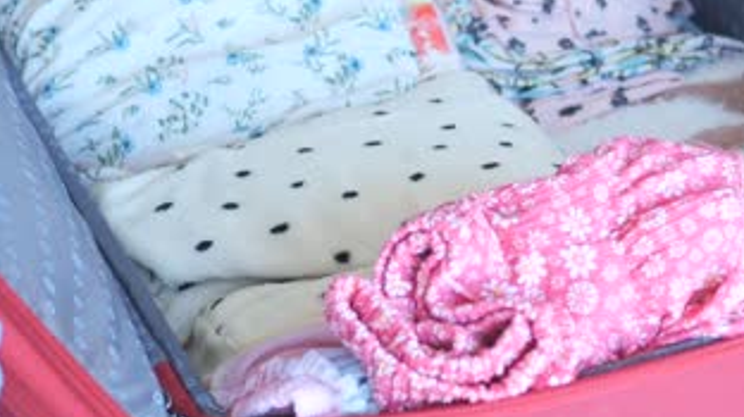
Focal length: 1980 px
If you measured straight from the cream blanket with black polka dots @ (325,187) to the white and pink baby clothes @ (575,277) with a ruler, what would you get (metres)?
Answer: About 0.230 m
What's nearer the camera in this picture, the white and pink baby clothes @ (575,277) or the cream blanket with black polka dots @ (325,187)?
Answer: The white and pink baby clothes
